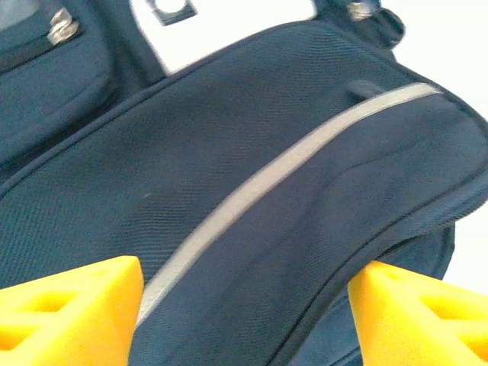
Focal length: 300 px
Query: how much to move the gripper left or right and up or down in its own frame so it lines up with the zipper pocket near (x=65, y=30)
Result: Left: 10.6 centimetres, then up: 7.6 centimetres
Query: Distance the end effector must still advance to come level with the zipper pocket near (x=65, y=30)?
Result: 12.3 centimetres
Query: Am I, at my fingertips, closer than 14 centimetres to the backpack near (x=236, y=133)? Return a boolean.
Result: True
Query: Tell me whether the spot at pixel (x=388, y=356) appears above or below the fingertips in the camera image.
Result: Below
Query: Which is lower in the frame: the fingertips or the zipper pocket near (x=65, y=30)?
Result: The fingertips
